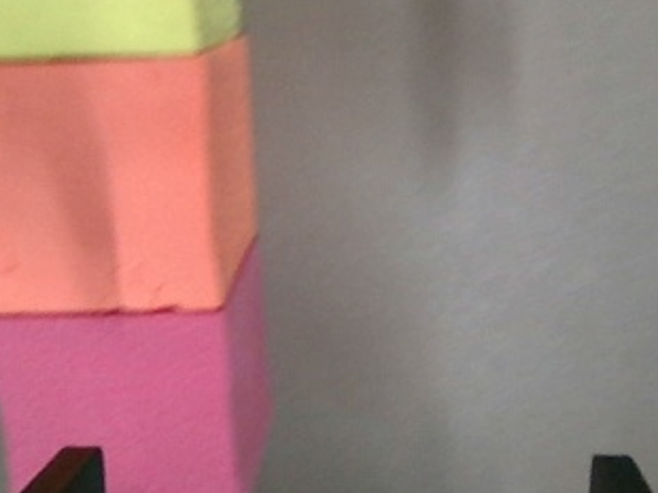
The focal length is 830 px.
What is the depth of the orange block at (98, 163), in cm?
18.9
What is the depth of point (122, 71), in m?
0.18
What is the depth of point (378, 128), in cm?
23.9
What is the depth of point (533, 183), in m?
0.24
